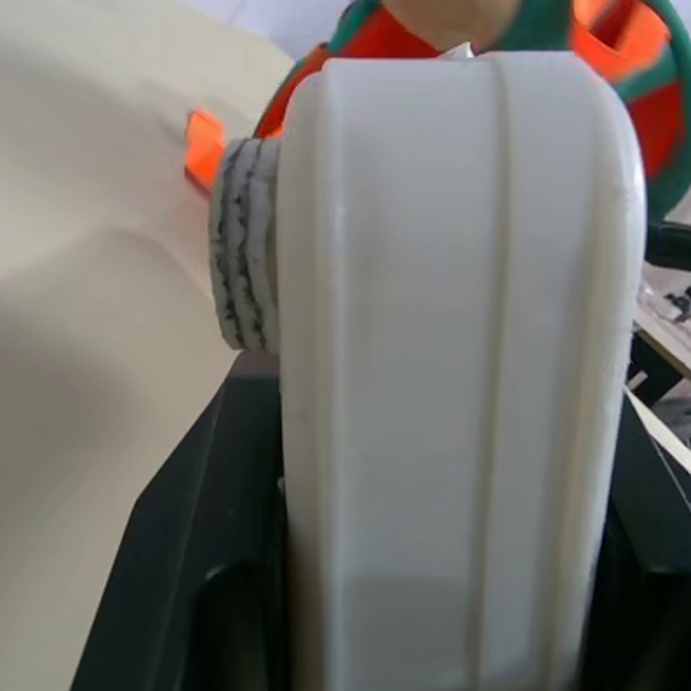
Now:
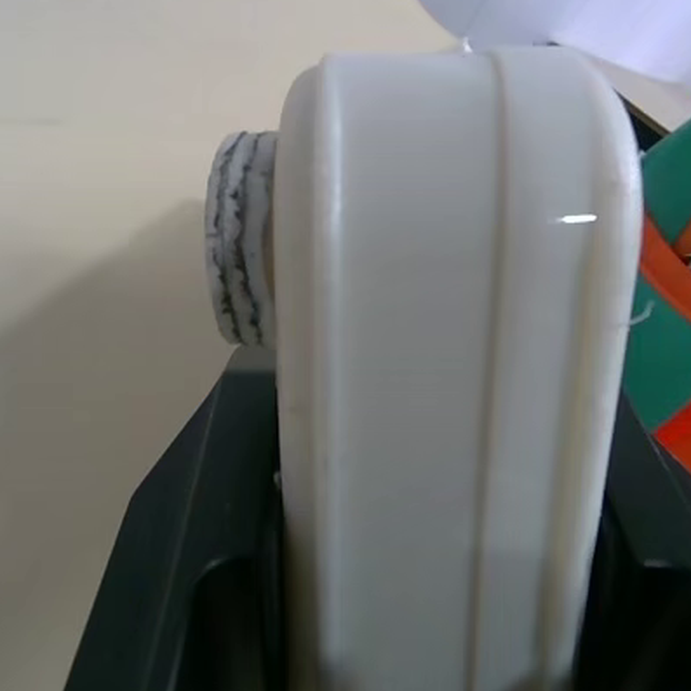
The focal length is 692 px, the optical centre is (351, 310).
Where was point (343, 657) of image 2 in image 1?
moved
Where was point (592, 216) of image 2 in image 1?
moved
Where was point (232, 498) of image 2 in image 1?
on the gripper
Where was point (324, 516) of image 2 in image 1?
moved
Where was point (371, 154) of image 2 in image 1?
moved
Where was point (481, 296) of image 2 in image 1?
moved
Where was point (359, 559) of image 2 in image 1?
moved
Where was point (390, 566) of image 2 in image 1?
moved
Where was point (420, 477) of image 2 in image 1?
moved
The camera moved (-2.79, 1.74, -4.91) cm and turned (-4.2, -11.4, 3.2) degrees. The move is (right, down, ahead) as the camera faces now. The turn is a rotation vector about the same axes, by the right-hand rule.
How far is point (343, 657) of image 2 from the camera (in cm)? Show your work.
Same point in image 1: it moved, so can't triangulate
Depth ~ 6.0 cm
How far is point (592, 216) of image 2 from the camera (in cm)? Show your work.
Same point in image 1: it moved, so can't triangulate
Depth ~ 5.8 cm
